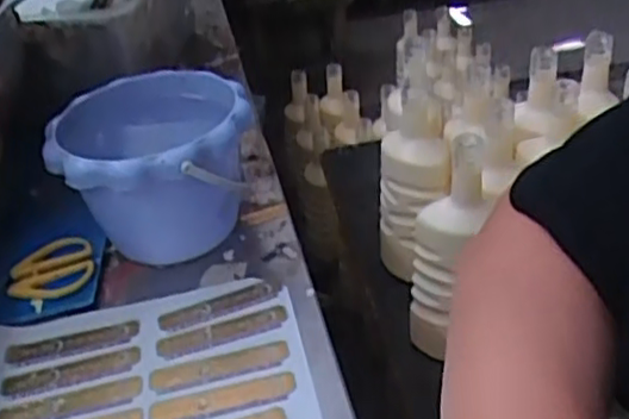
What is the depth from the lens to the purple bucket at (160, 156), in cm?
62.6
